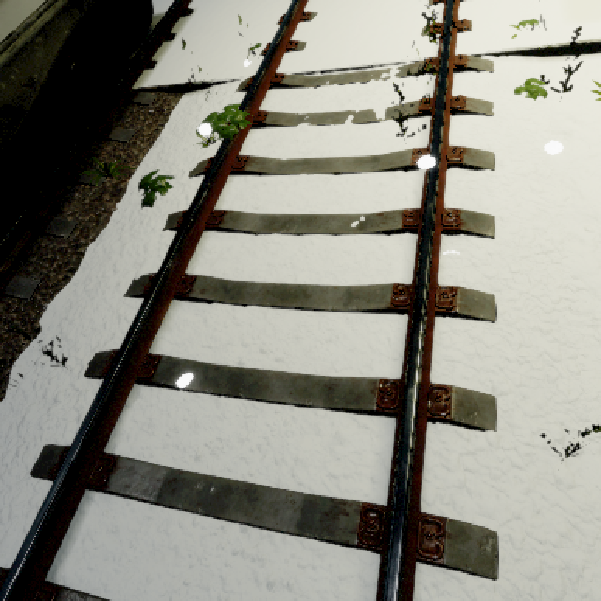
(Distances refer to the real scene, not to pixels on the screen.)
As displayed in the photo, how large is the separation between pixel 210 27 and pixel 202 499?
6685 mm

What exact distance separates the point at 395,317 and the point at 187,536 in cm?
194

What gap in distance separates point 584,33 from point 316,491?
5154mm

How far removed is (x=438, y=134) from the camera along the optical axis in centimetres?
425

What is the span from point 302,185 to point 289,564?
123 inches

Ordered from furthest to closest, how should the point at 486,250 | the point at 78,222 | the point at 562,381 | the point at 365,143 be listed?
the point at 78,222
the point at 365,143
the point at 486,250
the point at 562,381

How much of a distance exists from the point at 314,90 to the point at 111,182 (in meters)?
2.56

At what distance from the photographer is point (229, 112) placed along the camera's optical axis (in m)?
4.81

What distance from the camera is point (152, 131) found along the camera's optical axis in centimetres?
603

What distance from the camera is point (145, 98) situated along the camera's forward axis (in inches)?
252

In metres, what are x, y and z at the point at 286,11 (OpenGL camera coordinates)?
(-0.20, 4.17, -6.86)

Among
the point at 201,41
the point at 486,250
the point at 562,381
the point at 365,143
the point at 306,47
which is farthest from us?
the point at 201,41

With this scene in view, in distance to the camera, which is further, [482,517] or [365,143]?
[365,143]

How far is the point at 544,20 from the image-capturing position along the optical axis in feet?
16.5

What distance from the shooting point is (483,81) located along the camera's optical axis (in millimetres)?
4963

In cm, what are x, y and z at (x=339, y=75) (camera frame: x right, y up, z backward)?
(45, 265, -563)

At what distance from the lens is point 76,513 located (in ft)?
10.9

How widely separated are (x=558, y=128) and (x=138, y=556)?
15.6 feet

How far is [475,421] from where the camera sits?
3.02 m

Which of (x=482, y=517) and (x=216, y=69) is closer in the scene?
(x=482, y=517)

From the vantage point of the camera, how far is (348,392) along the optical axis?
3.31m

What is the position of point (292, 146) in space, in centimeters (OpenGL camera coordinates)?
(-8, 161, -506)

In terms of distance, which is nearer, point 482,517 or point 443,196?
point 482,517
